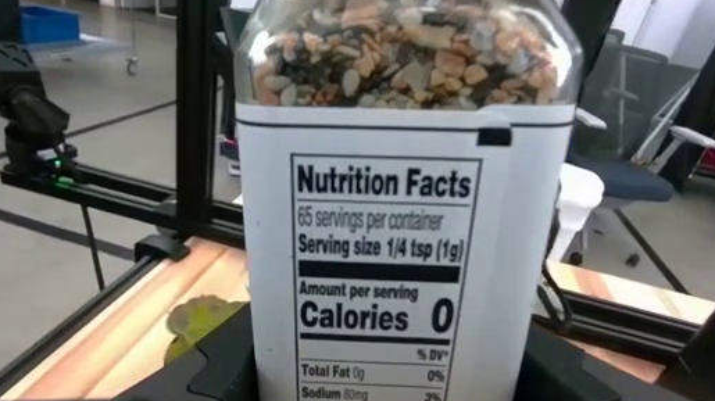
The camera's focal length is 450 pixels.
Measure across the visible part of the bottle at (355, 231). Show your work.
Real size ≈ 4.1 cm
Edges: (246, 231), (547, 231)
Apparent size = 547 - 246 = 301 px
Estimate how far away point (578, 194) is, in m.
1.464
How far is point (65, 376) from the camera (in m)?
0.347
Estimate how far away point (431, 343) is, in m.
0.066
